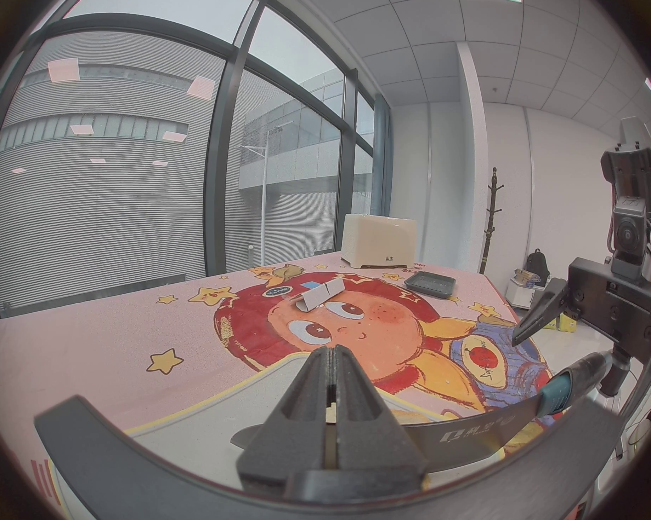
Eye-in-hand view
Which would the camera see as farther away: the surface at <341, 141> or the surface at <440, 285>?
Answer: surface at <341, 141>
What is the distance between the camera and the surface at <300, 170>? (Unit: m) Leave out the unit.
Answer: 1.5
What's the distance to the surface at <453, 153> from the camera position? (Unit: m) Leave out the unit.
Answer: 2.0
